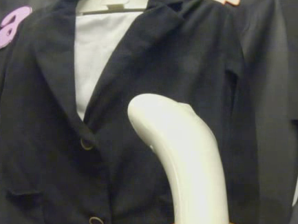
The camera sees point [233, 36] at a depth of 12.7 inches.
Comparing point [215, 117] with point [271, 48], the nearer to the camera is point [215, 117].
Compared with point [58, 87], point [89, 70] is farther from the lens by 1.6 inches.
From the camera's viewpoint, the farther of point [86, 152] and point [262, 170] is point [262, 170].
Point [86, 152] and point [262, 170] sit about 28.5 inches from each other.
